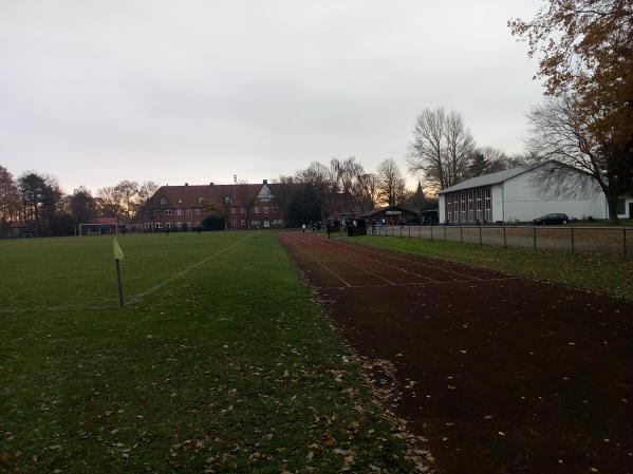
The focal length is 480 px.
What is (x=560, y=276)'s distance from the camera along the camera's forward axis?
15296 mm

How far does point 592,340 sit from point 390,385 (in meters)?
3.85

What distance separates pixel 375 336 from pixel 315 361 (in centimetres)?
193

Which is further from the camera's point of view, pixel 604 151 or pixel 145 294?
pixel 604 151

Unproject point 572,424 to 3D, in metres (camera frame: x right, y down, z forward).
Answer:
(2.52, 1.85, 4.75)

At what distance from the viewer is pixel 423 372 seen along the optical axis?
6592mm

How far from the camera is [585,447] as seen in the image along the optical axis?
431cm

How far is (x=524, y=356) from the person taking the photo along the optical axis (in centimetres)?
706

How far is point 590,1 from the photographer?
46.2ft

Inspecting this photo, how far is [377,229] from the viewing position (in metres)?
56.8

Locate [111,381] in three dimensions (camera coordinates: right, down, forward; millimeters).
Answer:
(-2674, 1889, 6291)

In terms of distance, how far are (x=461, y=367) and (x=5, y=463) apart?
5325 millimetres

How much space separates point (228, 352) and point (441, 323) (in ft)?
14.0

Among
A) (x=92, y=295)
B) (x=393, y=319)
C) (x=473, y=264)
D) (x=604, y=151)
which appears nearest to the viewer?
(x=393, y=319)

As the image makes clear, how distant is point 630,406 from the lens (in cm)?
508

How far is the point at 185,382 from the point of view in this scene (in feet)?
20.5

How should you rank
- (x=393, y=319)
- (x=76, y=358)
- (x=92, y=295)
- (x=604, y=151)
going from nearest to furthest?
(x=76, y=358)
(x=393, y=319)
(x=92, y=295)
(x=604, y=151)

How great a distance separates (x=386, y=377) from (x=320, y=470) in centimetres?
263

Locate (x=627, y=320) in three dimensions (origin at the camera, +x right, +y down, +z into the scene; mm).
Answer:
(5787, 1557, 8978)

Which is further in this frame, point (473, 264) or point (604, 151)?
point (604, 151)

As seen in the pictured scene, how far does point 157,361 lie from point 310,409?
292cm

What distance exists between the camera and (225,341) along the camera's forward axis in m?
8.31

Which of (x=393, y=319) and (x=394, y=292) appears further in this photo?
(x=394, y=292)
